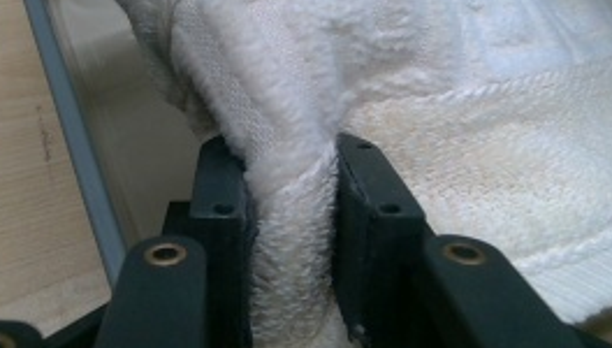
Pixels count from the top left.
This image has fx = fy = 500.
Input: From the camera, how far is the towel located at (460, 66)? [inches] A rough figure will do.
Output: 5 in
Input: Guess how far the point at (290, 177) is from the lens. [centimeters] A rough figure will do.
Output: 9 cm
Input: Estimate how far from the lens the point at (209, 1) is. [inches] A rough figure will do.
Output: 3 in
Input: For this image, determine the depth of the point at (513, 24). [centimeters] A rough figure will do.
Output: 14 cm
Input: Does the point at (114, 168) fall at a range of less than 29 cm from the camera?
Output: yes
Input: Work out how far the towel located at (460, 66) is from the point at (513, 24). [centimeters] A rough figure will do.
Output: 3 cm
